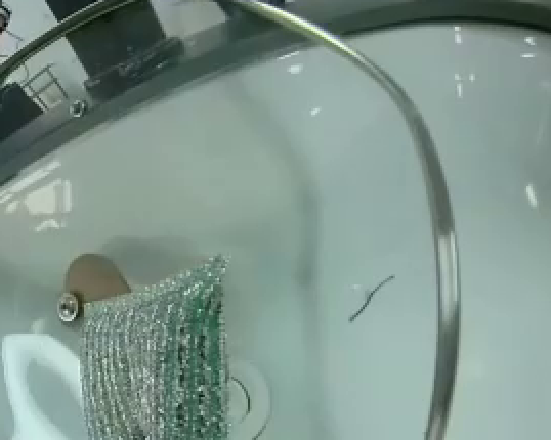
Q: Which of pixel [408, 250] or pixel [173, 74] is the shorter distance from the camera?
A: pixel [173, 74]
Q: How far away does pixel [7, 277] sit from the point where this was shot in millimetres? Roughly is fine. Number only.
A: 156
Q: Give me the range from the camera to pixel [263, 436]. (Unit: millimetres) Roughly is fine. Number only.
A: 156
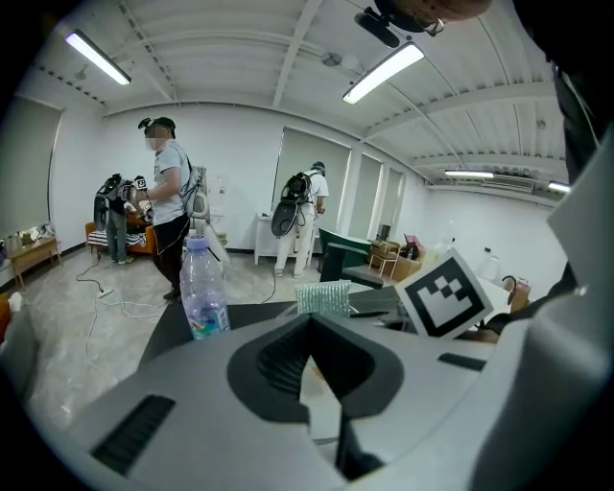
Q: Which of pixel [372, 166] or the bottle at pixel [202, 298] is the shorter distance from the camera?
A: bottle at pixel [202, 298]
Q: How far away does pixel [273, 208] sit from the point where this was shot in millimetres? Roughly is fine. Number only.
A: 2668
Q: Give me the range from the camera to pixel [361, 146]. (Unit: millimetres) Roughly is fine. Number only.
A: 2824
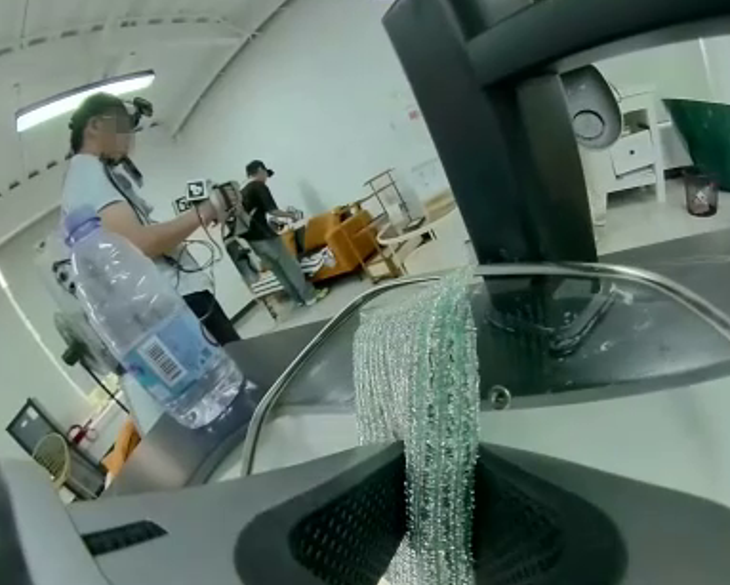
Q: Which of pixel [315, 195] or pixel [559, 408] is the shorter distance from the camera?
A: pixel [559, 408]
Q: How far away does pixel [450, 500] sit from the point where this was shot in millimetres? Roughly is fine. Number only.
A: 80
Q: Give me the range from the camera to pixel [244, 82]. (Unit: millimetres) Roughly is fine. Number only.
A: 2727
